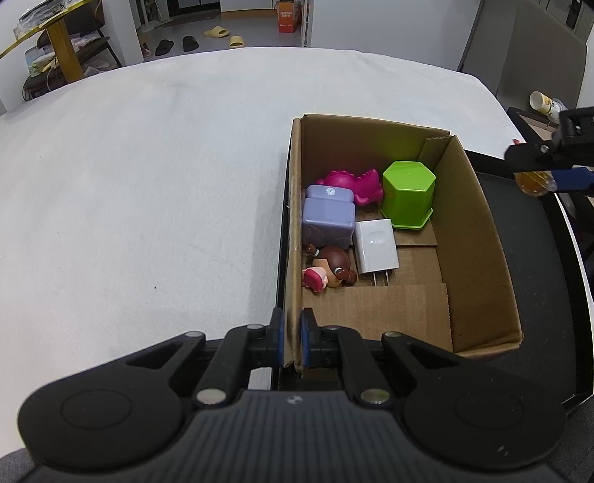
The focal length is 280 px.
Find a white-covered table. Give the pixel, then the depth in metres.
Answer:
(146, 185), 0.293 metres

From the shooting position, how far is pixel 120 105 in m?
0.40

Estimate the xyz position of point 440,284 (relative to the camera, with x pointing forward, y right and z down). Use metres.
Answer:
(0.224, 0.127, 0.038)

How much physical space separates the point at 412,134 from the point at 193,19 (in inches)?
109.48

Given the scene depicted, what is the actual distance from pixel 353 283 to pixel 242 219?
0.12 meters

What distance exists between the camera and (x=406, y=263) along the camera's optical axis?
243mm

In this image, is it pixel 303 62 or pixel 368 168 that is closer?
pixel 368 168

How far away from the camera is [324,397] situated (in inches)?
2.32

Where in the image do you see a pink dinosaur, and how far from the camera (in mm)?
[357,181], 245 mm

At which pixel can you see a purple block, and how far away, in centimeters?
[328, 217], 21.1 centimeters

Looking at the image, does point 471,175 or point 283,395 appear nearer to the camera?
point 283,395

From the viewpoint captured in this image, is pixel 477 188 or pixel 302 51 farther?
pixel 302 51

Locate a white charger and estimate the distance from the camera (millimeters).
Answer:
(376, 245), 228 millimeters

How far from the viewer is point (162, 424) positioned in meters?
0.04

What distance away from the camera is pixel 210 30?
154.4cm

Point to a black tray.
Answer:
[541,282]

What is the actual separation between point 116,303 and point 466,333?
0.30 m

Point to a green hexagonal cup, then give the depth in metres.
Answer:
(408,192), 0.223 metres

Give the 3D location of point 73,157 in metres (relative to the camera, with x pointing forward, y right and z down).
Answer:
(0.329, -0.356, -0.138)

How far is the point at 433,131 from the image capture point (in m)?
0.21

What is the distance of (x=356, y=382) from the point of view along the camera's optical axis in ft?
0.21

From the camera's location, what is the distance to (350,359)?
7.7 cm

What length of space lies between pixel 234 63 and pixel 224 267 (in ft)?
1.42
